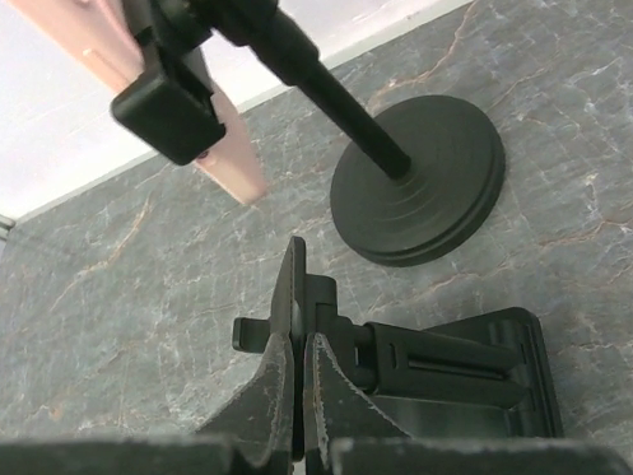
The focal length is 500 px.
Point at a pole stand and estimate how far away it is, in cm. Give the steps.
Location: (406, 220)
Endpoints: (352, 247), (485, 115)
Apparent size = sqrt((485 - 352)^2 + (247 - 115)^2) = 187 px
True size: about 10.8 cm
Depth = focal length * true size / apparent size = 500 * 10.8 / 187 = 28.9 cm
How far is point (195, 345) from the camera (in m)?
0.384
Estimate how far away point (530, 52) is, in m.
0.295
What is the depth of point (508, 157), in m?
0.280
